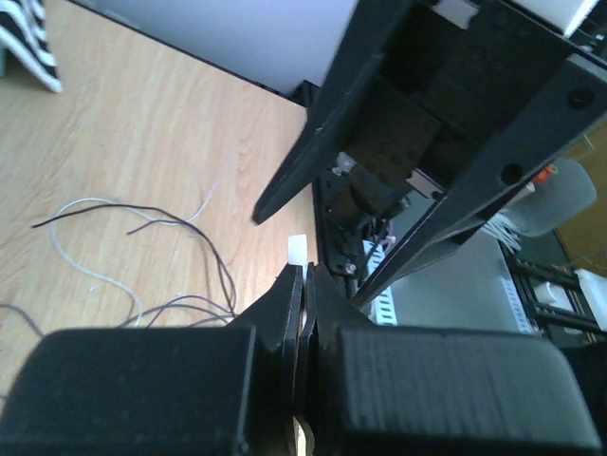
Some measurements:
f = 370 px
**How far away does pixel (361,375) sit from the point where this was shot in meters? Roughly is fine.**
0.03 m or so.

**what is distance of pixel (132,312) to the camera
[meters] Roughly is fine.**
Roughly 0.36 m.

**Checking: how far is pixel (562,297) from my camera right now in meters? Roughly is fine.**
I'd estimate 0.86 m.

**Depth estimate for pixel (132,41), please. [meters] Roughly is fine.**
Maybe 0.54 m.

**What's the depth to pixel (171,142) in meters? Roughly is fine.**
Its depth is about 0.49 m.

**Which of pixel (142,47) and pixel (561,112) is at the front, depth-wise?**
Pixel (561,112).

